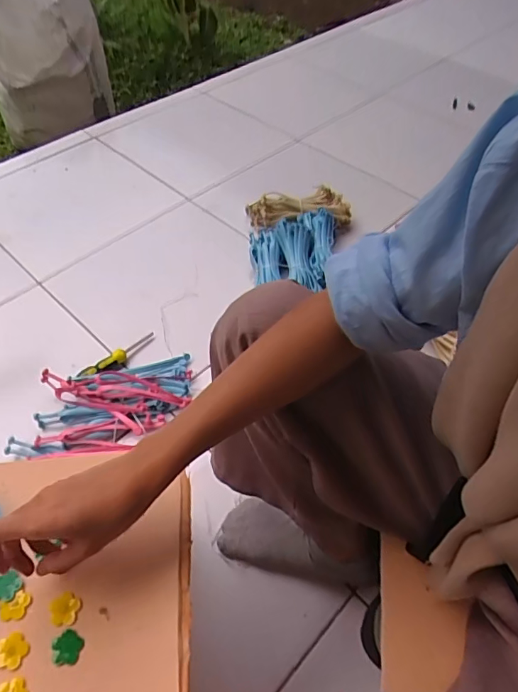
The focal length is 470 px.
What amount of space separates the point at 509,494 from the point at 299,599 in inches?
18.19

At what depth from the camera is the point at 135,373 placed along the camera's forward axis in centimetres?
77.4

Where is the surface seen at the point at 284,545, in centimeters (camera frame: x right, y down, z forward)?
(3.2, 24.9, 58.4)

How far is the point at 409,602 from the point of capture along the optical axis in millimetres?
496

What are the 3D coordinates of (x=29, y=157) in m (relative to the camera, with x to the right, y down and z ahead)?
(-0.555, -0.456, 1.129)

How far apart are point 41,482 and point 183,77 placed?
6.425ft

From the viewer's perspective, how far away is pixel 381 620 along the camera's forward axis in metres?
0.508

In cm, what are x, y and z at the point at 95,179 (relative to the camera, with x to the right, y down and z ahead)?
(-38.6, -39.2, 110.1)

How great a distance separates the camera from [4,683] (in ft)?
1.151

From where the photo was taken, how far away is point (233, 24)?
7.785 feet

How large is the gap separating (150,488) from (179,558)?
3.44 inches

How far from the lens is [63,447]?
2.295ft

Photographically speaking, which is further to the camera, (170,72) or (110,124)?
(170,72)

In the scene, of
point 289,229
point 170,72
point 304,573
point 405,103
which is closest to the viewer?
point 304,573

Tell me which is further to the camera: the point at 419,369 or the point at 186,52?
the point at 186,52

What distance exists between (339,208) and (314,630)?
770 millimetres

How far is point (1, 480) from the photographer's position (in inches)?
17.44

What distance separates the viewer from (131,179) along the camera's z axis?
1.129m

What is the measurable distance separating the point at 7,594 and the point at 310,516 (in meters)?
0.293

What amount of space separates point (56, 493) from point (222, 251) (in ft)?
2.529

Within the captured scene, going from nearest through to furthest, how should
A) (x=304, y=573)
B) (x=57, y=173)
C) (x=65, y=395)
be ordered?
1. (x=304, y=573)
2. (x=65, y=395)
3. (x=57, y=173)

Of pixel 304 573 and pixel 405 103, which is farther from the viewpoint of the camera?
pixel 405 103

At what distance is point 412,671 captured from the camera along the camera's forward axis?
18.37 inches
